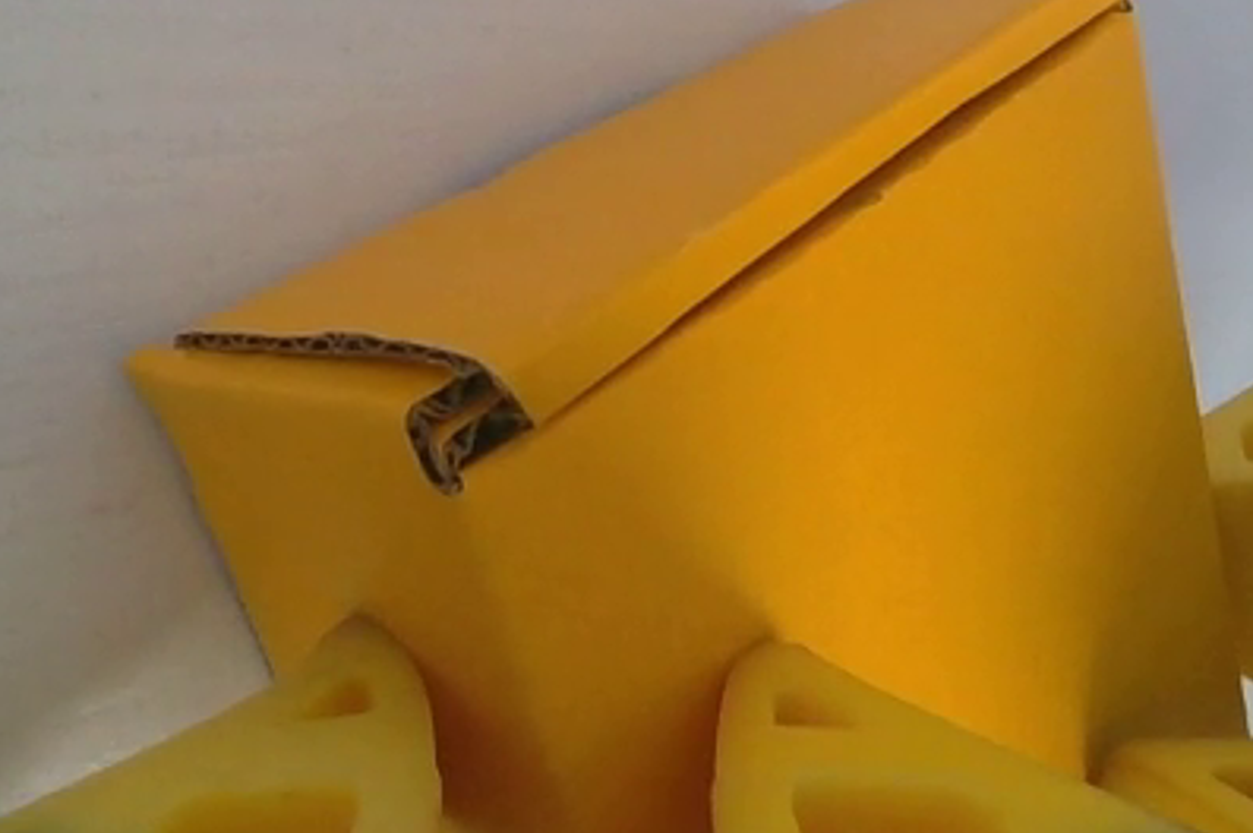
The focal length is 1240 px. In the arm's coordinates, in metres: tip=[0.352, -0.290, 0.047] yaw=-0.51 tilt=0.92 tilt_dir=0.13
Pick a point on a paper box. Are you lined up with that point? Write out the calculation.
Paper box: pixel (793, 361)
Going straight down, the gripper lands at: (329, 648)
Offset right in the image ~ 0.013 m
Offset up in the image ~ 0.027 m
Image right, in the arm's axes = (cos(yaw), sin(yaw)) = (cos(-0.51), sin(-0.51)) = (0.873, -0.488)
Image up, in the arm's axes = (-sin(yaw), cos(yaw)) = (0.488, 0.873)
Move = offset right * image right + offset up * image up = 0.013 * (0.873, -0.488) + 0.027 * (0.488, 0.873) = (0.025, 0.017) m
Goal = tip + move = (0.352, -0.290) + (0.025, 0.017) = (0.377, -0.273) m
Length of the move = sqrt(0.025**2 + 0.017**2) = 0.030 m
Lined up (within 0.02 m)? 0.030 >= 0.02, so no
